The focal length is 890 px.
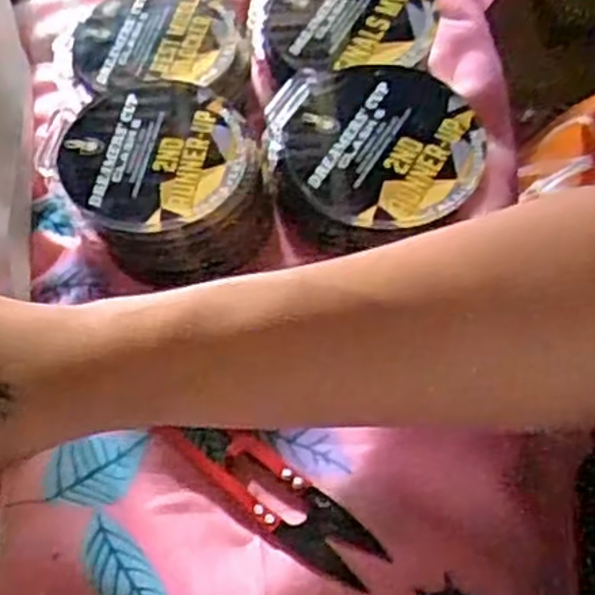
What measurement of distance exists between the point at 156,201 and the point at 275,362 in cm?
10.4

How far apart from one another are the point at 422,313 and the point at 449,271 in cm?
2.3

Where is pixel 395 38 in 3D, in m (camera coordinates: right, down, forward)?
(0.042, -0.113, 0.398)

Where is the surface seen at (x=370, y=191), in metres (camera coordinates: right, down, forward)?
(0.027, -0.040, 0.339)

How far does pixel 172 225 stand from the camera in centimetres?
33.4

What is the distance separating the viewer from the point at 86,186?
34.2 cm

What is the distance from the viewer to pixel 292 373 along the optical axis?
27.0 centimetres

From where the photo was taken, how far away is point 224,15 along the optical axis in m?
0.406

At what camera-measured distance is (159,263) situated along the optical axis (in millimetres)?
354

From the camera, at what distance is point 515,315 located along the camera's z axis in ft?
0.953

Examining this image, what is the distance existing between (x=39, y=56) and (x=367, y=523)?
0.289m

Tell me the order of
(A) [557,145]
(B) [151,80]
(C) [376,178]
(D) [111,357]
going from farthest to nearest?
(A) [557,145] > (B) [151,80] > (C) [376,178] > (D) [111,357]

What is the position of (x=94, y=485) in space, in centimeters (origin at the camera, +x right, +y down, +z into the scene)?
(-7.0, 6.5, 30.0)

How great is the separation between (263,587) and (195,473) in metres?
0.048

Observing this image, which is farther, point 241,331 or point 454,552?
point 454,552

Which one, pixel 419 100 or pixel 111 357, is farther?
pixel 419 100

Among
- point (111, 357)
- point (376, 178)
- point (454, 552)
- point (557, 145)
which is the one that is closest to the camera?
point (111, 357)

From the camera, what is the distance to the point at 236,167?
0.346 m

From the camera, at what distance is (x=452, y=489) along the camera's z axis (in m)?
0.319

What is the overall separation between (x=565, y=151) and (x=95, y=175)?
0.710 meters

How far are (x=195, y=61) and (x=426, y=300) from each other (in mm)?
173

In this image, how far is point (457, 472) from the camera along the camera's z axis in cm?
32.2

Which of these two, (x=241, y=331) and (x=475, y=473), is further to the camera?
(x=475, y=473)
